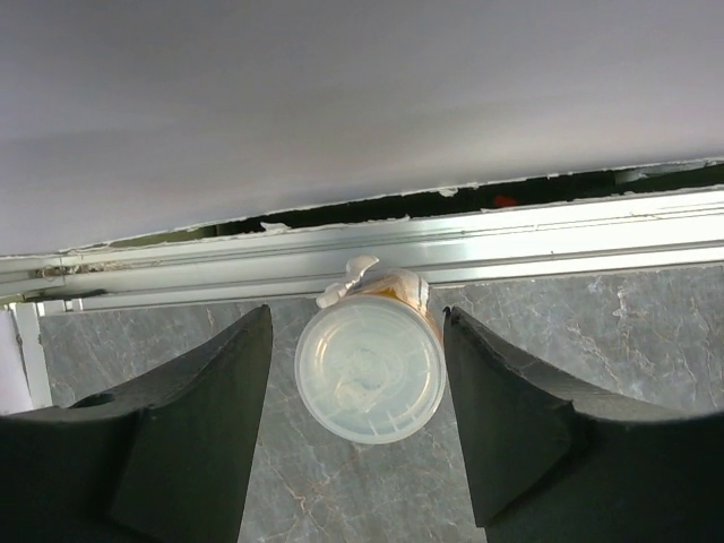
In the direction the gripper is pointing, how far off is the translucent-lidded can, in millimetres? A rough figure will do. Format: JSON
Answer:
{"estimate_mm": 8}
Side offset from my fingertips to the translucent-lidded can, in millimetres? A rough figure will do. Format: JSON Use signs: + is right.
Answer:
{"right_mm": 6}
